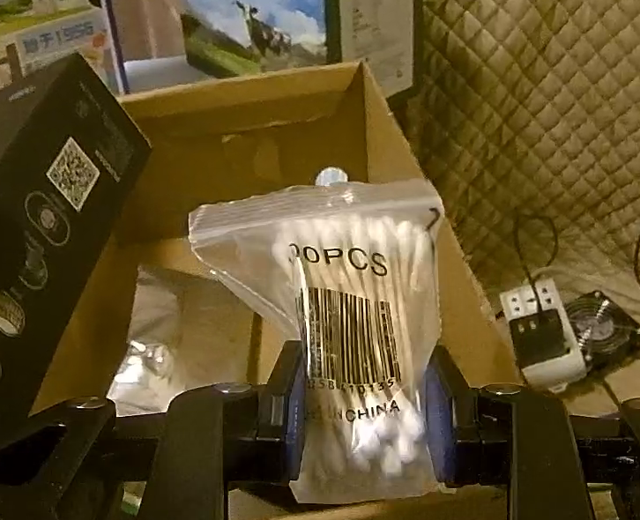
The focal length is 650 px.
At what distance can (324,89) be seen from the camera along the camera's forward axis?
0.451 m

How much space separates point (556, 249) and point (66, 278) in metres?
0.799

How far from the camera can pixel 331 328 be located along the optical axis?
0.146 m

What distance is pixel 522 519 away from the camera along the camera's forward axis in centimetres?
6.4

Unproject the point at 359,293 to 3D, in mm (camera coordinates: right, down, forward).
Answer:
(9, 8, 152)

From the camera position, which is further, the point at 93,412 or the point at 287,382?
the point at 287,382

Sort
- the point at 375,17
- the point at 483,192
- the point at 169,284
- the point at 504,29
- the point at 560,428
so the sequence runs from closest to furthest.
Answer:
the point at 560,428 → the point at 169,284 → the point at 375,17 → the point at 504,29 → the point at 483,192

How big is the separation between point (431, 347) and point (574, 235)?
2.615 feet

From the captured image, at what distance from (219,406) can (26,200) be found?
3.94 inches

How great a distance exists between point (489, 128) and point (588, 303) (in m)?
0.265

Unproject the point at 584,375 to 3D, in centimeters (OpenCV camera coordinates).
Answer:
(30.9, 14.0, 72.8)

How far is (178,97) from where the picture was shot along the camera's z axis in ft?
1.444

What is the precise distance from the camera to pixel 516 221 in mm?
850

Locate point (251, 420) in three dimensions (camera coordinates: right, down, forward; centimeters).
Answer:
(-1.0, 2.4, 9.8)

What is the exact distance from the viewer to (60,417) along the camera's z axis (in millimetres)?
87

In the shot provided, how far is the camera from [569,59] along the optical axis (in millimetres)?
732

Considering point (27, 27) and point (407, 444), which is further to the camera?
point (27, 27)

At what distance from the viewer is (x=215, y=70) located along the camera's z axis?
2.395ft

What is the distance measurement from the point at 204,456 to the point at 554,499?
0.136 ft

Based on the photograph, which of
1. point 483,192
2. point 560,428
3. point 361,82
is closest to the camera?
point 560,428

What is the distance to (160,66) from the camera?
773 mm

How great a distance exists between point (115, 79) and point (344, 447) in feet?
2.021

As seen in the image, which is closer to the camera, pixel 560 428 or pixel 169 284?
pixel 560 428
